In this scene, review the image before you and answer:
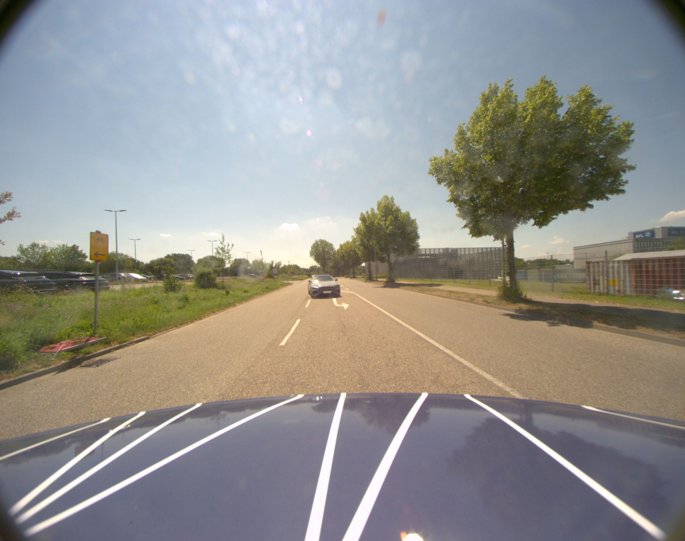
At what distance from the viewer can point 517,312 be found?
7.65 metres

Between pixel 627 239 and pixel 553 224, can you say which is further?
pixel 627 239

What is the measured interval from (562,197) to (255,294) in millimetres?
17730

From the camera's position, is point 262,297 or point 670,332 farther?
point 262,297

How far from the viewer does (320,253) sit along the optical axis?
216 ft

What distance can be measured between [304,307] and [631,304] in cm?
1318

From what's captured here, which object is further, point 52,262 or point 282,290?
point 52,262

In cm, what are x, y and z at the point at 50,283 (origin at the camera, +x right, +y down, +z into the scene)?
(-1308, 47, 1074)

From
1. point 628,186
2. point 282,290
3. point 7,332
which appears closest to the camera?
point 7,332

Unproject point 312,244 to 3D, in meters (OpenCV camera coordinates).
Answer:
(-8.63, -7.93, 66.84)

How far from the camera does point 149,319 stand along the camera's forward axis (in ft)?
27.1

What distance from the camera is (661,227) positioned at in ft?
224

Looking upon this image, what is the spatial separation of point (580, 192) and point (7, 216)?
15.6 metres

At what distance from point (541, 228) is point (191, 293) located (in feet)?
62.5

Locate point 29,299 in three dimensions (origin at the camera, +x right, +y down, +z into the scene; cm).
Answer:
(-941, 78, 720)

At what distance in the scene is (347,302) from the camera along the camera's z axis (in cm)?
1304

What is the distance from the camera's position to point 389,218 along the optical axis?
21.9 meters

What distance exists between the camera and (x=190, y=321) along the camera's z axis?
849 cm

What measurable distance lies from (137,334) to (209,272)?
44.9ft

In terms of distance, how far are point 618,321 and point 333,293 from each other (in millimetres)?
11542

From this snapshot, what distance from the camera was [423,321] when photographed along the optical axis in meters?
7.61

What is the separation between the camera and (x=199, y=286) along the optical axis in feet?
60.8

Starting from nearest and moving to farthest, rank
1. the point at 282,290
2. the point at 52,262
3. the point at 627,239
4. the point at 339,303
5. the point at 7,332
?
the point at 7,332, the point at 339,303, the point at 282,290, the point at 52,262, the point at 627,239
